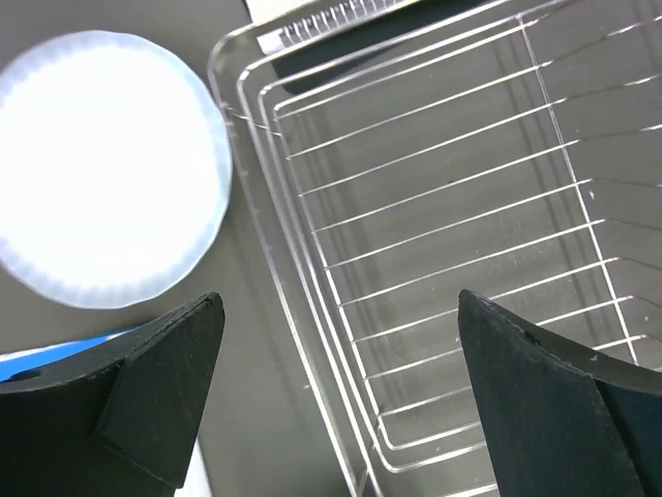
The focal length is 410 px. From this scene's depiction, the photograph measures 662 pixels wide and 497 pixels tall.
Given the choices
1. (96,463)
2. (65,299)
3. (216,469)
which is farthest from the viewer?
(216,469)

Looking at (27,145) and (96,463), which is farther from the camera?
(27,145)

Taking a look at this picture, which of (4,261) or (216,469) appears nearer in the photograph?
(4,261)

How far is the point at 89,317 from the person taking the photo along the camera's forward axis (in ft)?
1.146

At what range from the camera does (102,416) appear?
0.075 meters

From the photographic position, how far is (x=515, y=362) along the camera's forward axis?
0.099 meters

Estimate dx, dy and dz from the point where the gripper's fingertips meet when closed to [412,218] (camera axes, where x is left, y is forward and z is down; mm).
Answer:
(-60, 177, -43)

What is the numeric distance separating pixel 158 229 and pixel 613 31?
38.7 centimetres

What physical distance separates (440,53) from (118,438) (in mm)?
333

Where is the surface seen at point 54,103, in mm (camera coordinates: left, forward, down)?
(224, 317, -116)

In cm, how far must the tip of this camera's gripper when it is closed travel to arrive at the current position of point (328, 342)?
19.4

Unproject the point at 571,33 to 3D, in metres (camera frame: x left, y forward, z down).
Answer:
(-0.184, 0.312, -0.168)

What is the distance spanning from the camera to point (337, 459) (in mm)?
337

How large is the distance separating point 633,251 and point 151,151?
0.392 metres

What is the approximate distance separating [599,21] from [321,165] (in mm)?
243

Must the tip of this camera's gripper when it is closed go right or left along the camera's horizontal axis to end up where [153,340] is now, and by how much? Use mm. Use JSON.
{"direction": "left", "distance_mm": 45}

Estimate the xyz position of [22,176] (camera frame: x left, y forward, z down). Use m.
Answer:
(0.250, 0.318, -0.058)

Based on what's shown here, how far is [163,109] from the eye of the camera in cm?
31.5

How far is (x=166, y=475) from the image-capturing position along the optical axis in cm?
10.2

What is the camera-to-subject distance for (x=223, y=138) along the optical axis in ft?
0.973

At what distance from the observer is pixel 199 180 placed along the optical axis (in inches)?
12.01

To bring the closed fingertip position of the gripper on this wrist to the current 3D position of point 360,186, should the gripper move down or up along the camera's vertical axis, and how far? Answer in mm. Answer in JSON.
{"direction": "up", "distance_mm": 70}

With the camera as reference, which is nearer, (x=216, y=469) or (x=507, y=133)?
(x=507, y=133)

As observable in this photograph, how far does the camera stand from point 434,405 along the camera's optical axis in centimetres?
32.9

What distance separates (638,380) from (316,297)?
0.274 meters

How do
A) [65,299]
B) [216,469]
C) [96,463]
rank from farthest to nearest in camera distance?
[216,469] > [65,299] > [96,463]

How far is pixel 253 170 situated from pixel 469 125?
177 millimetres
